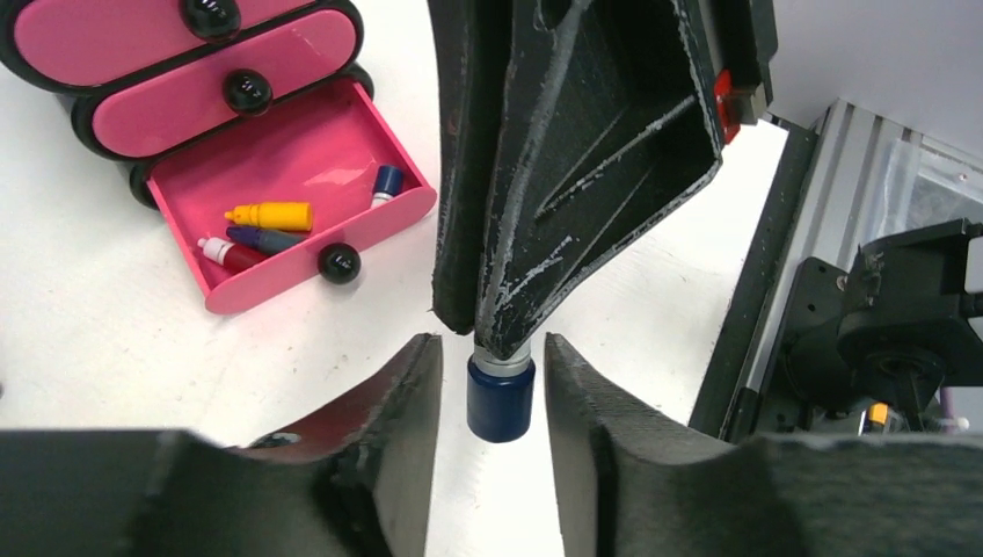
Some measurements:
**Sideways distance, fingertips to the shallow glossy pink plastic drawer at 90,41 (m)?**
0.220m to the left

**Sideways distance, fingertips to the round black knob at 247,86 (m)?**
0.162m to the left

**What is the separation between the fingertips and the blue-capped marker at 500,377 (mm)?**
11mm

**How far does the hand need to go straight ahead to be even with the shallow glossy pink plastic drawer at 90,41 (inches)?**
7.5in

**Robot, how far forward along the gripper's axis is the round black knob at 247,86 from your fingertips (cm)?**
22.2cm

